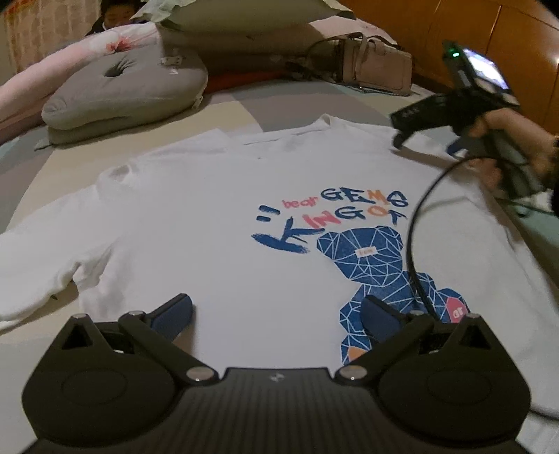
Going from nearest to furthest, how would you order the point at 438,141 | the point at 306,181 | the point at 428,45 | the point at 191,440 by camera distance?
the point at 191,440 → the point at 306,181 → the point at 438,141 → the point at 428,45

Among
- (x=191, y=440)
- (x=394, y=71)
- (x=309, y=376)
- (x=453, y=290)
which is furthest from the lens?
(x=394, y=71)

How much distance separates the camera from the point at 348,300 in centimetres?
15.3

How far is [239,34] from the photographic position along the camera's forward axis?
0.48 meters

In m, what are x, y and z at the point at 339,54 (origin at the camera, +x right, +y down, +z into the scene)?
(0.160, -0.462, 0.536)

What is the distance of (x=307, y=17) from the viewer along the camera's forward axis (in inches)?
17.26

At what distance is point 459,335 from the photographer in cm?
6.8

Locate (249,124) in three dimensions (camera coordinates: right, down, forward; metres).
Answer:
(-0.037, -0.151, 0.333)

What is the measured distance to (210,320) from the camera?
140mm

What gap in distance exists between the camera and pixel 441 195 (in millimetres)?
234

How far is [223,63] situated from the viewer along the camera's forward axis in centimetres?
53.1

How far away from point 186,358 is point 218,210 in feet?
0.49

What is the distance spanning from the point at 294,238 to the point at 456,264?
0.14m

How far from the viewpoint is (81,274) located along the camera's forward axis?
0.451ft

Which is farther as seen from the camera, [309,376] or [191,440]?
[309,376]

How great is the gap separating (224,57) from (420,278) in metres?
0.63

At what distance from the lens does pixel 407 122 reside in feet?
0.88

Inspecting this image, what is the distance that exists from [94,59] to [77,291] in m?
0.57

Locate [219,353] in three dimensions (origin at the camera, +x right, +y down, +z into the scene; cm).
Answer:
(-3.1, 6.3, 12.6)

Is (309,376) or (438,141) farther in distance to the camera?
(438,141)

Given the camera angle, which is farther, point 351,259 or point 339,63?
point 339,63

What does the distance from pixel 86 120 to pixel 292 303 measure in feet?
1.29

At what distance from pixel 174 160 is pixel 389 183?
0.23 m
